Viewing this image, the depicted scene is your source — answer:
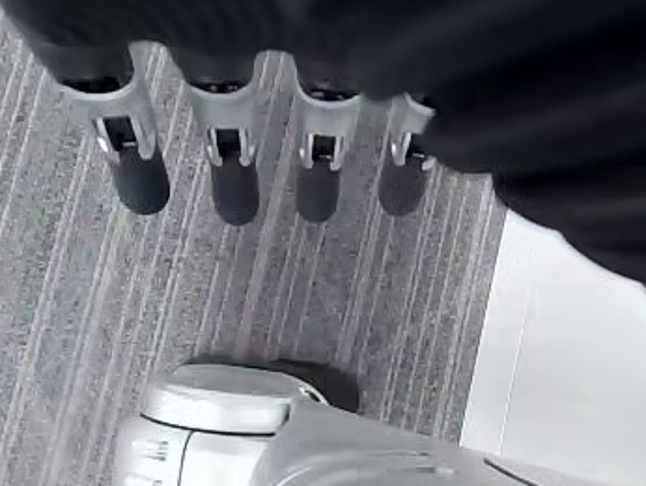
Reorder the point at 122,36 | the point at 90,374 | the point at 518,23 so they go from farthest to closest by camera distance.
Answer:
the point at 90,374 → the point at 122,36 → the point at 518,23

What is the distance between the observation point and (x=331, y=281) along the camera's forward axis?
63.7 cm

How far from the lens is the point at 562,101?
62 millimetres

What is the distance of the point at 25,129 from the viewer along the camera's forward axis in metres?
0.604

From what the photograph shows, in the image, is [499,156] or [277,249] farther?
[277,249]

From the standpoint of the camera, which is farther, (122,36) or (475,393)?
(475,393)

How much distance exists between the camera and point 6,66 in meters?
0.608

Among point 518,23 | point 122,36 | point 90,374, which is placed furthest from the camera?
point 90,374

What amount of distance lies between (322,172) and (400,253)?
1.495 feet

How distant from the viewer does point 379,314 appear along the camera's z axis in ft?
2.108

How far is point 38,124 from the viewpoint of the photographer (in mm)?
607

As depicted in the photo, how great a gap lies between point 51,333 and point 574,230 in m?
0.602

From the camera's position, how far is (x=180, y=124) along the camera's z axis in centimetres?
63.2

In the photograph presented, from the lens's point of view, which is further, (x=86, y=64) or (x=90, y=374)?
(x=90, y=374)

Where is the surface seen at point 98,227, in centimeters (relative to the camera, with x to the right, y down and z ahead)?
(-22.7, -1.5, 60.4)

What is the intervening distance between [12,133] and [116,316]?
208 millimetres

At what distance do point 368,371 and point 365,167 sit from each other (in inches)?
9.26

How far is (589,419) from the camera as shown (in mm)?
430

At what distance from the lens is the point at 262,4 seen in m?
0.077

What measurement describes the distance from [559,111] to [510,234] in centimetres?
63.1

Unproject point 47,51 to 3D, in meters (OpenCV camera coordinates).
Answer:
(-0.045, -0.031, 0.100)

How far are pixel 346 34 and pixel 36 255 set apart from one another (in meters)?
0.595

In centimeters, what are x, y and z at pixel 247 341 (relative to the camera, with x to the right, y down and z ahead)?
(-7.9, 10.6, 61.4)
